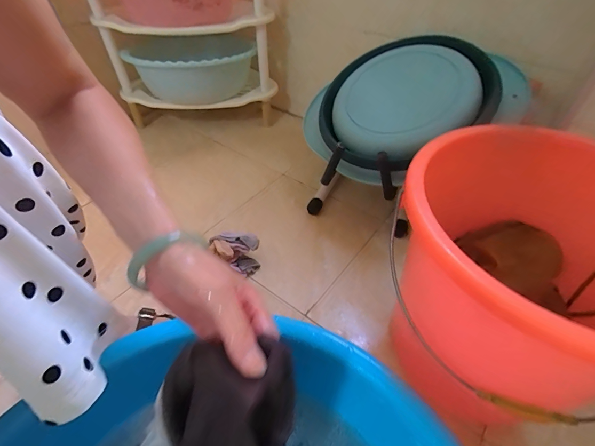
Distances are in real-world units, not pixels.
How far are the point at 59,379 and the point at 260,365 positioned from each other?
0.450 feet

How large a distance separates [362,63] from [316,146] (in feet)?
0.681

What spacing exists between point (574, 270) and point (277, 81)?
3.058 feet

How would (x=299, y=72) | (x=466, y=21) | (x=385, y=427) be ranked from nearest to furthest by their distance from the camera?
(x=385, y=427) → (x=466, y=21) → (x=299, y=72)

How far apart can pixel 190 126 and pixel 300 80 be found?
380mm

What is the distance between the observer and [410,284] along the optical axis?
0.407m

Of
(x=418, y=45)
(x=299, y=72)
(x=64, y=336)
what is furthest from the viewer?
(x=299, y=72)

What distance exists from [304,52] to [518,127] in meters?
0.709

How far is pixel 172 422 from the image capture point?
261 mm

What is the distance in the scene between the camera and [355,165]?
2.020 ft

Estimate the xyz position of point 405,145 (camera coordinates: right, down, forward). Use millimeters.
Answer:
(186, -134, 551)

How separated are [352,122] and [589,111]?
14.01 inches

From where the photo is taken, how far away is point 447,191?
1.631 ft

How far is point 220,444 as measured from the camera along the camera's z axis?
0.239m

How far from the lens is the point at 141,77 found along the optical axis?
2.933 ft

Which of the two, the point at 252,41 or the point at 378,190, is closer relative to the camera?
the point at 378,190

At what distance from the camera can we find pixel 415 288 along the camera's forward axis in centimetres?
40.4

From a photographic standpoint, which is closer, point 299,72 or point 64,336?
point 64,336

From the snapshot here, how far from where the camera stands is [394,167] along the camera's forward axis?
1.845 ft

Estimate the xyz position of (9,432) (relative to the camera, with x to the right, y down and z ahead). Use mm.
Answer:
(-303, 221, 338)

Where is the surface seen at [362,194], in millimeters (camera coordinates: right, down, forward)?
(156, -68, 772)

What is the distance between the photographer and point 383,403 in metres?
0.325

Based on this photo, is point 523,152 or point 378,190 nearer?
point 523,152
